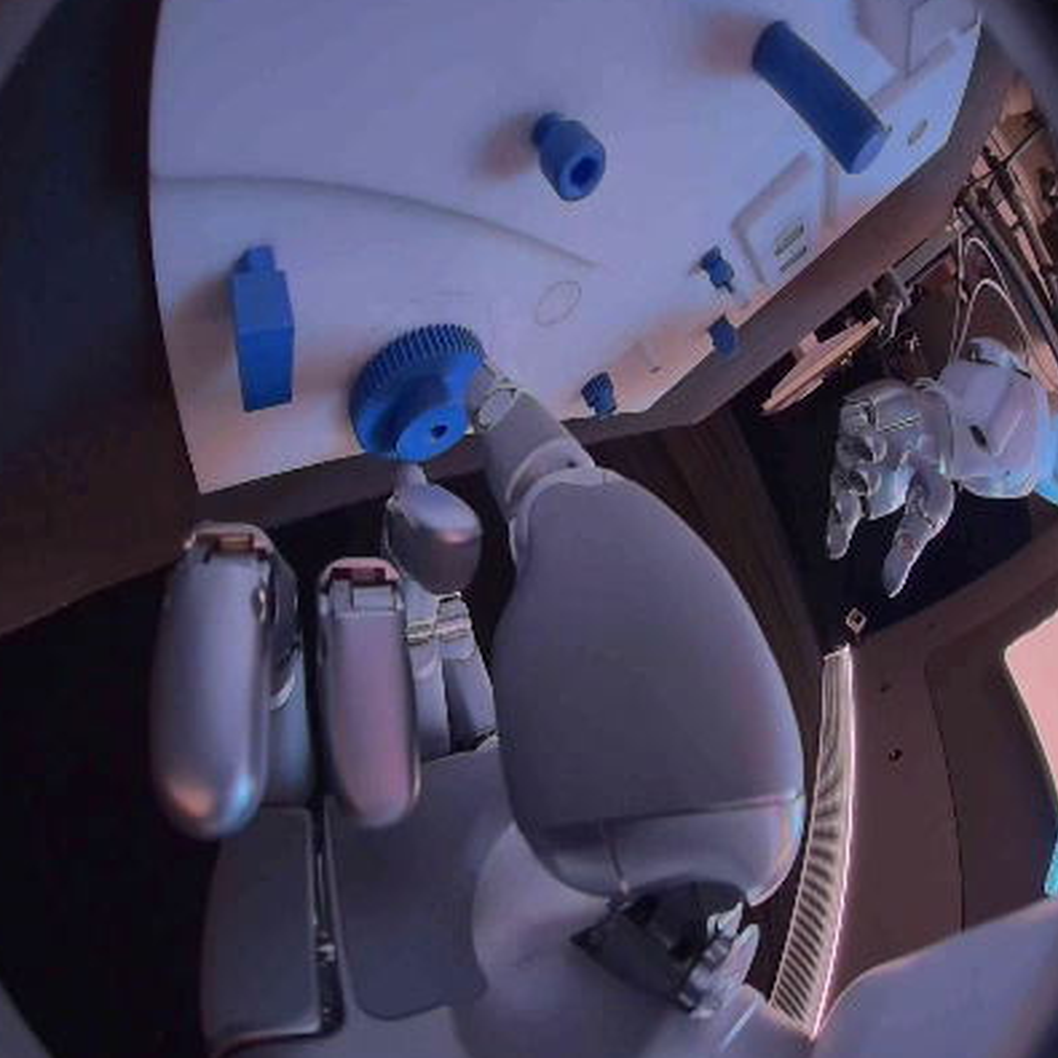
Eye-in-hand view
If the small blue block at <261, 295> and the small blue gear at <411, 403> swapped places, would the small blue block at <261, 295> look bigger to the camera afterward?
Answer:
no
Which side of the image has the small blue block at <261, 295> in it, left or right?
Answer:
left
